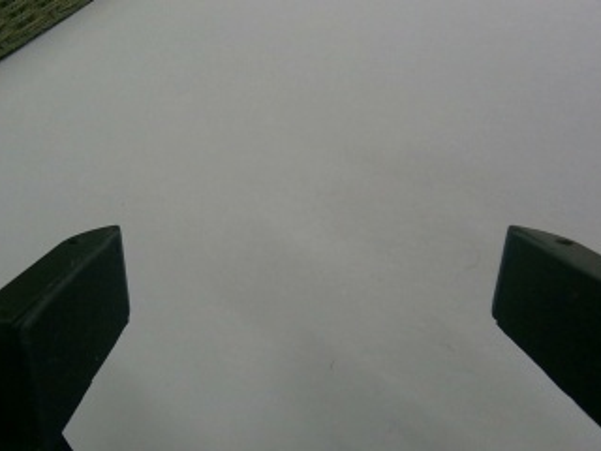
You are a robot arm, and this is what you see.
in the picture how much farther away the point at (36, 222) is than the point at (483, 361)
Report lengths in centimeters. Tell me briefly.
Around 7.5 cm, I think.

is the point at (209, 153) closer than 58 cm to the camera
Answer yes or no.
Yes.

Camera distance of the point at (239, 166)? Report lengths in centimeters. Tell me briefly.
The point at (239, 166) sits about 24.4 cm away.

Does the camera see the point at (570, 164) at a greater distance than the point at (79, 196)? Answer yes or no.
No.

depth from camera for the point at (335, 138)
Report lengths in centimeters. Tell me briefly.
It's 24.5 cm away.

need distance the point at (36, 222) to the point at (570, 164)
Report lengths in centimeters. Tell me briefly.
Close to 30.2 cm.

